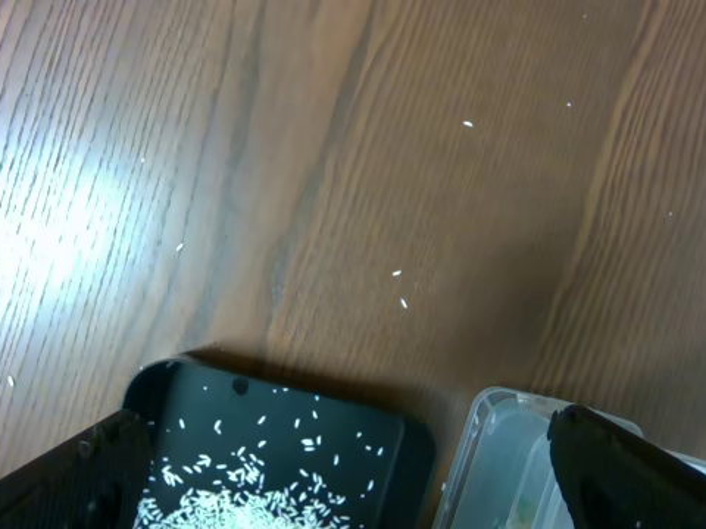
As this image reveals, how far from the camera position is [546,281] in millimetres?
350

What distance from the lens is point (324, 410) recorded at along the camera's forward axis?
32.0cm

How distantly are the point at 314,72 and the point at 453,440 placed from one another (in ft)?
0.891

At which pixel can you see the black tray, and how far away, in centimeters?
(166, 397), 30.1 centimeters

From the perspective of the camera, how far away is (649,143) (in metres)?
0.360

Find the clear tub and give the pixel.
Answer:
[497, 426]

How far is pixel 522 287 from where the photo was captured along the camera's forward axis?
0.346m

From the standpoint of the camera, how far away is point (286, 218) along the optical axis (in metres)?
0.313

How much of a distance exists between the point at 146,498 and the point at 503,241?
0.296m

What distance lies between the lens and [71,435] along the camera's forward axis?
295 mm

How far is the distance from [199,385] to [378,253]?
146 mm

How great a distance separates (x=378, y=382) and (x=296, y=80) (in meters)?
0.210

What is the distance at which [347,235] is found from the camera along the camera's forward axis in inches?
12.65

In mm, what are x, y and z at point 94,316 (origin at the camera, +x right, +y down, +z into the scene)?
(-161, 33, 295)

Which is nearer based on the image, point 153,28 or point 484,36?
point 153,28

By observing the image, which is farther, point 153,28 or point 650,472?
point 153,28

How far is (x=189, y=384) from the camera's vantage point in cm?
30.3

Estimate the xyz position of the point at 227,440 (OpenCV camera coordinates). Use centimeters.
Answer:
(-8.2, 11.5, 31.0)

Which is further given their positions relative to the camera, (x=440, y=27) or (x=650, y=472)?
(x=440, y=27)
